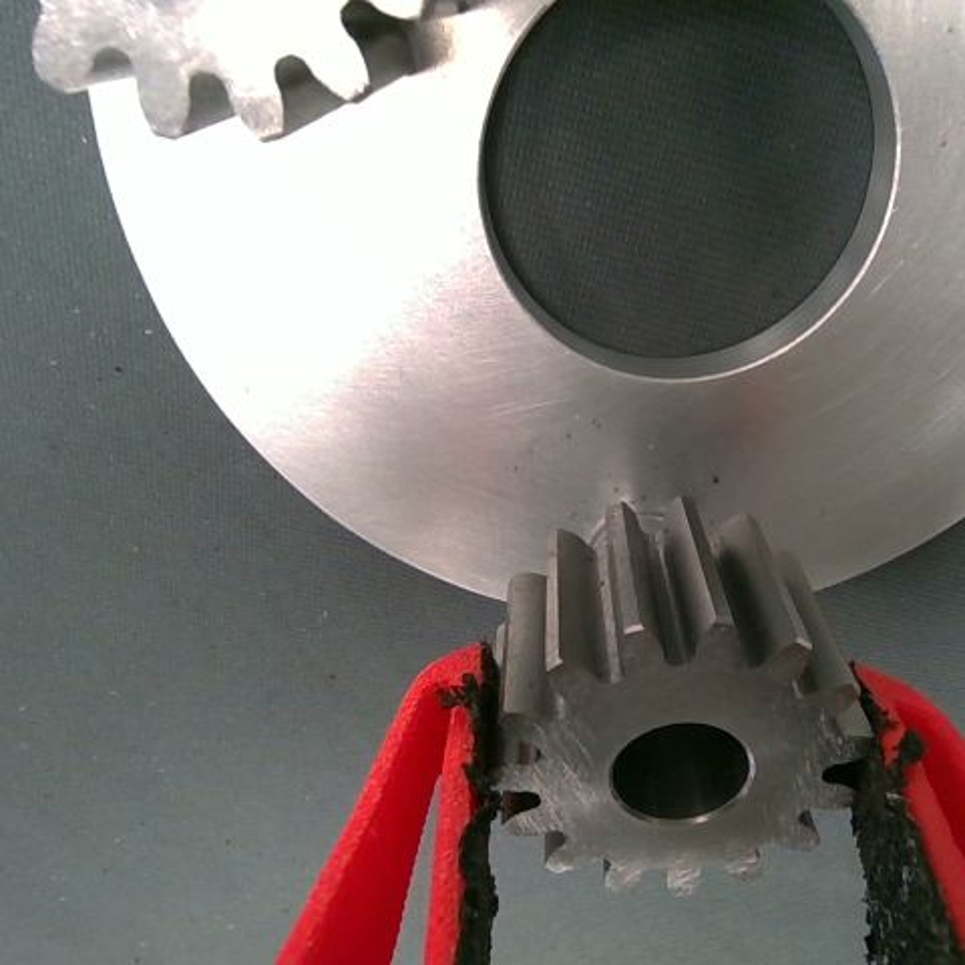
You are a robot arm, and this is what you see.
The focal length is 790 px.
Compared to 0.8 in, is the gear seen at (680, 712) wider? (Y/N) Y
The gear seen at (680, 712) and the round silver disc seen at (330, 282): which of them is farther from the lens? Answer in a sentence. That would be the round silver disc.
